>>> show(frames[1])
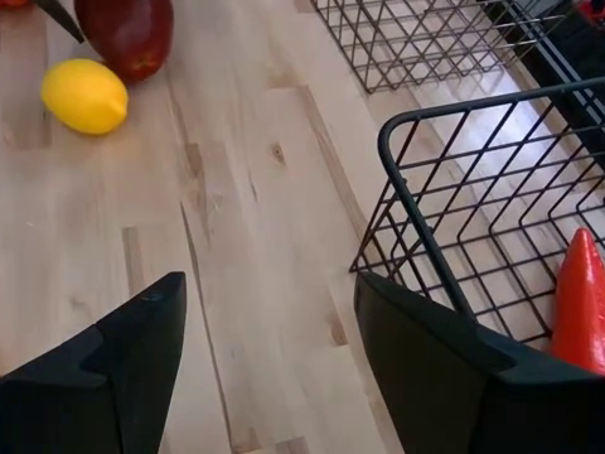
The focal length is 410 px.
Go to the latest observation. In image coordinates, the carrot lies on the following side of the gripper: right.
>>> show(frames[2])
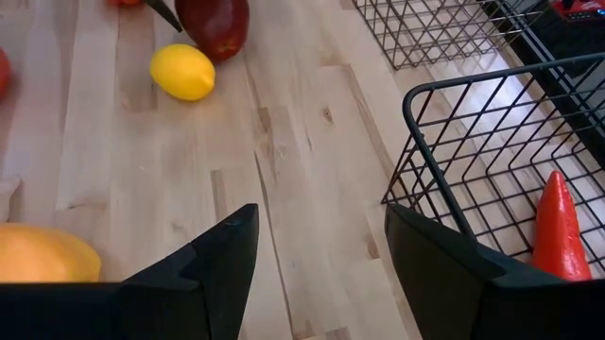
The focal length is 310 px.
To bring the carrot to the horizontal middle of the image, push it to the left.
